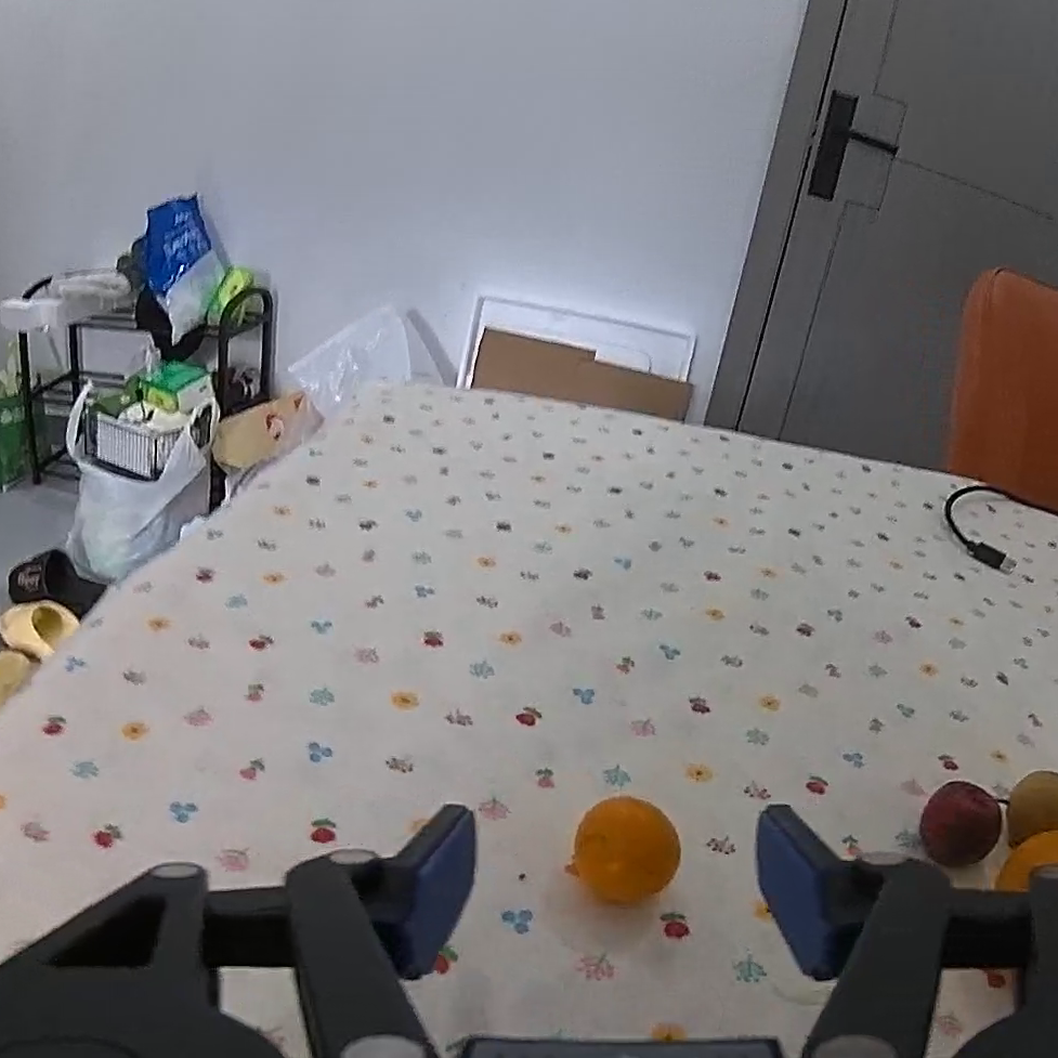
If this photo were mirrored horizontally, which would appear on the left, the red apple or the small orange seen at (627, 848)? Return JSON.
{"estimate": "the red apple"}

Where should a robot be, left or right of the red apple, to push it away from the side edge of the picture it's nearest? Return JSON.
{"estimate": "right"}

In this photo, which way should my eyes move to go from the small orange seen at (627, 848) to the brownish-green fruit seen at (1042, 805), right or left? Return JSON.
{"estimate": "right"}

